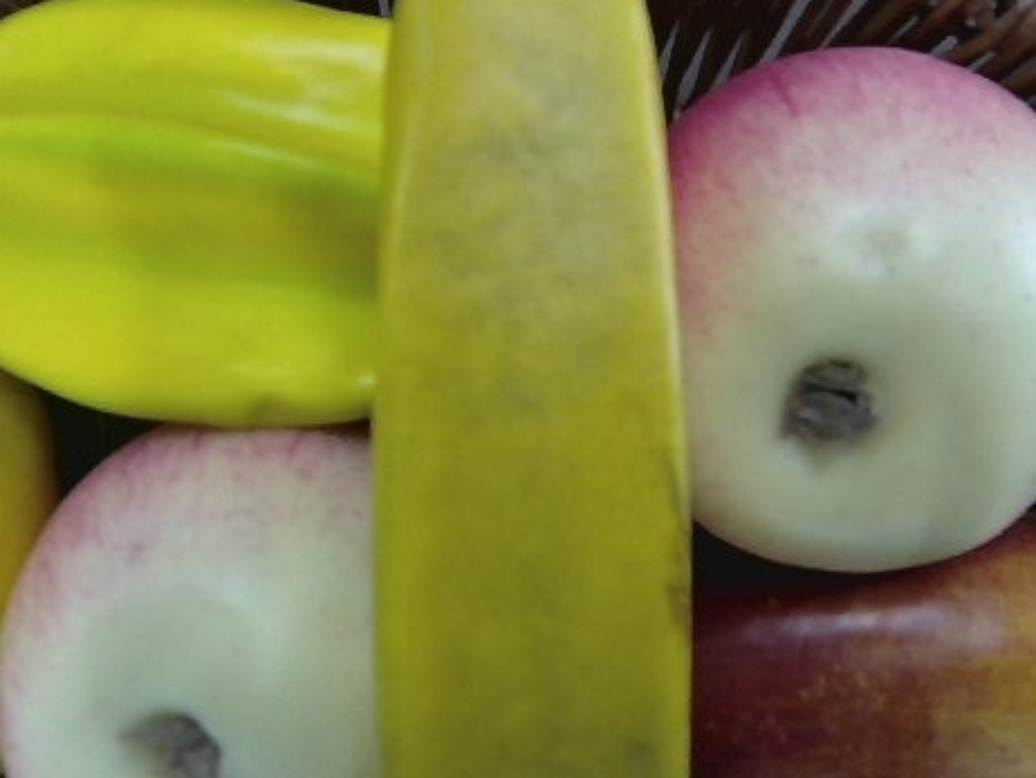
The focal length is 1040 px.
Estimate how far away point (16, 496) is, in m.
0.170
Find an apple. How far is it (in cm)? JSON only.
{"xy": [900, 281], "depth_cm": 13.7}
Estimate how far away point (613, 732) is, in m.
0.115
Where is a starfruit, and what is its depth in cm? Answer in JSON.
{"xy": [137, 173], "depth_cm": 14.7}
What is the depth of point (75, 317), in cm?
15.4
